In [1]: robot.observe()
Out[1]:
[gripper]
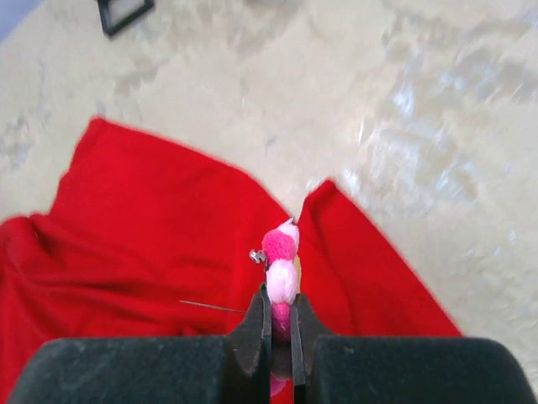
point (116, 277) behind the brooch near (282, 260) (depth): 172 millimeters
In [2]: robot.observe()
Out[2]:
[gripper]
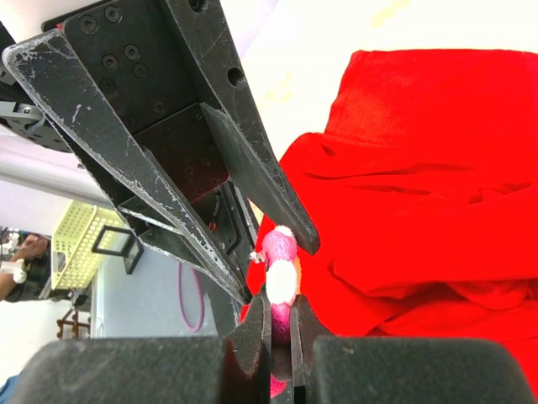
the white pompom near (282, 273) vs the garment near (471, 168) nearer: the white pompom
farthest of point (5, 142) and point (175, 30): point (5, 142)
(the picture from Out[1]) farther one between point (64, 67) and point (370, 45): point (64, 67)
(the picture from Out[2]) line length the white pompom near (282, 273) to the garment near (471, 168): 240 millimeters
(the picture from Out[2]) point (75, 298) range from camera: 1284 millimeters
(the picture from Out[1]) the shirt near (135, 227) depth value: 329 millimeters
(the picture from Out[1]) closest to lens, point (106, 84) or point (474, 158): point (474, 158)
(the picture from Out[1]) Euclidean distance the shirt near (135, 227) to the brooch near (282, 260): 231 millimeters
